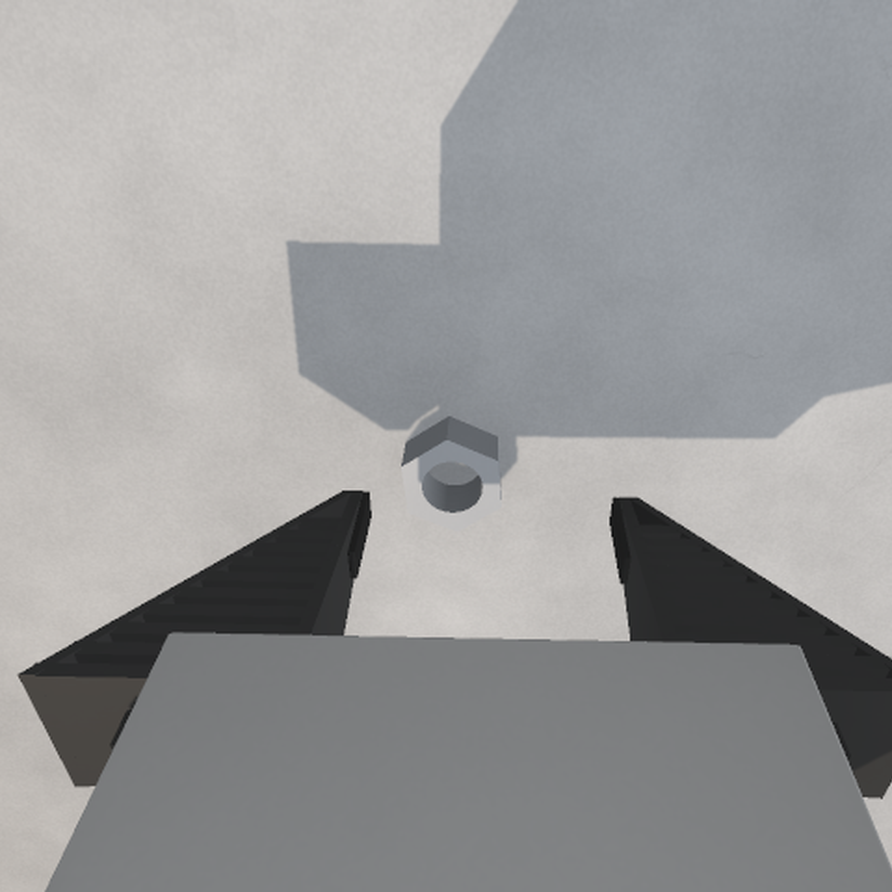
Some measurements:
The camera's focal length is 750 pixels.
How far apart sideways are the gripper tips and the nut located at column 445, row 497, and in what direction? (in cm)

left: 1.0 cm

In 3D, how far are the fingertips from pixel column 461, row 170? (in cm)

6.1 cm

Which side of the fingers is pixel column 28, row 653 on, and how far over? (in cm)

left: 11.4 cm

